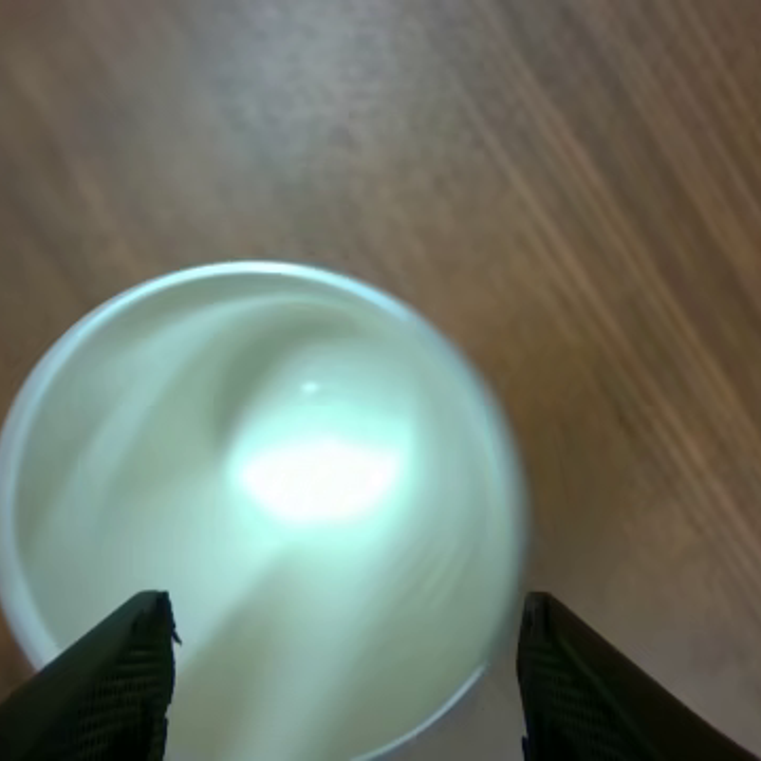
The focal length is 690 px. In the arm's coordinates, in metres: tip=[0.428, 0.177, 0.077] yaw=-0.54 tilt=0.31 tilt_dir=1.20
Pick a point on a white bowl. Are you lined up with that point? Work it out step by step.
White bowl: pixel (256, 463)
Going straight down, the gripper lands at: (363, 465)
Error right in the image ≈ -0.028 m
Error up in the image ≈ 0.000 m
Image right, in the arm's axes = (cos(yaw), sin(yaw)) = (cos(-0.54), sin(-0.54)) = (0.858, -0.514)
Image up, in the arm's axes = (-sin(yaw), cos(yaw)) = (0.514, 0.858)
Move = error right × image right + error up × image up = -0.028 × (0.858, -0.514) + 0.000 × (0.514, 0.858) = (-0.024, 0.014) m
New position = tip + move = (0.428, 0.177) + (-0.024, 0.014) = (0.404, 0.191) m
Length of the move = √((-0.024)² + 0.014²) = 0.028 m
Lined up (within 0.02 m)? 0.028 ≥ 0.02, so no
